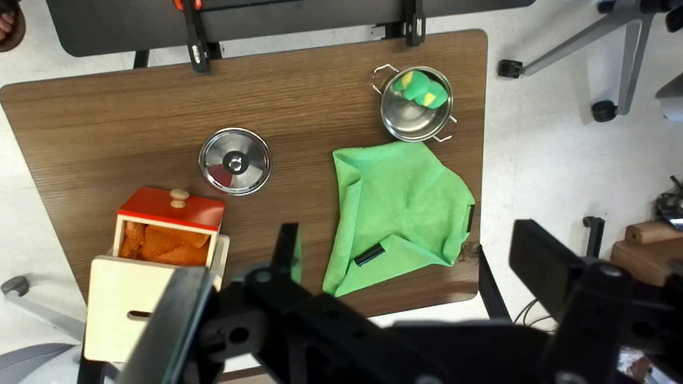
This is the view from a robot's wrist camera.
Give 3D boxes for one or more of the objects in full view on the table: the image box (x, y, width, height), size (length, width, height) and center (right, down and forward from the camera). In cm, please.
- silver metal pot: [371, 63, 86, 79]; [10.8, 9.2, 2.3]; [9.5, -11.7, 51.5] cm
- silver pot lid: [199, 127, 73, 69]; [9.2, 8.7, 1.6]; [-14.1, -4.1, 52.7] cm

